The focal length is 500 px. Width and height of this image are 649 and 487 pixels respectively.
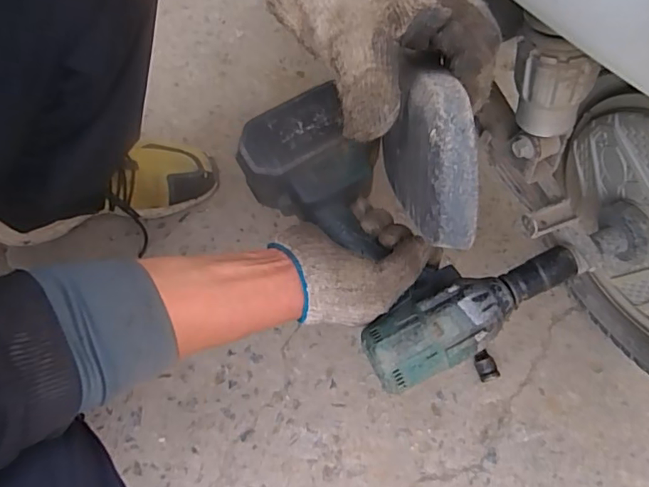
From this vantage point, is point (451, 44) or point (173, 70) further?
point (173, 70)

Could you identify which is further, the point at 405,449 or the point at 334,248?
the point at 405,449

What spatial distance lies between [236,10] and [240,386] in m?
0.57

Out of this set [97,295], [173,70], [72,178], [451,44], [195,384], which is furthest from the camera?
[173,70]

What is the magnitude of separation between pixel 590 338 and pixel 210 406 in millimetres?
458

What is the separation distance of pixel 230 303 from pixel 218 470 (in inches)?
12.06

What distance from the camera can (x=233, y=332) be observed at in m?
0.36

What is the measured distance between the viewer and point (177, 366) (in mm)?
617

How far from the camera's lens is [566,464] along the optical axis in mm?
552

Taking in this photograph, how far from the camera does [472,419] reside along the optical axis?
0.57 meters

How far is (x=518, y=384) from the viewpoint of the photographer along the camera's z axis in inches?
22.85

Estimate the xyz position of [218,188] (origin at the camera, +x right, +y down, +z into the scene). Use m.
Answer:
(-0.143, -0.076, 0.687)

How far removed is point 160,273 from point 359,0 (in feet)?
0.72

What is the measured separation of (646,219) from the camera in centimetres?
39.0

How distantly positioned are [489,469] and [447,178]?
45.4 cm

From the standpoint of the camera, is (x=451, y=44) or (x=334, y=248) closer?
(x=451, y=44)

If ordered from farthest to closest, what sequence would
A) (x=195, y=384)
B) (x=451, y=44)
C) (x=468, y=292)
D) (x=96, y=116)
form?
1. (x=195, y=384)
2. (x=96, y=116)
3. (x=468, y=292)
4. (x=451, y=44)

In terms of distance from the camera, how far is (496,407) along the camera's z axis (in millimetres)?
571

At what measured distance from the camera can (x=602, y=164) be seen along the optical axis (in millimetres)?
421

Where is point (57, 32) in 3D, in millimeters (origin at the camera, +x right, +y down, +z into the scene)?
(-196, -156, 374)

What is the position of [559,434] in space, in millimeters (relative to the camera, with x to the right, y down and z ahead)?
(267, 216, 563)

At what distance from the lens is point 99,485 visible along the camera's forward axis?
328 millimetres

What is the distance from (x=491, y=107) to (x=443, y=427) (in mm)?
356
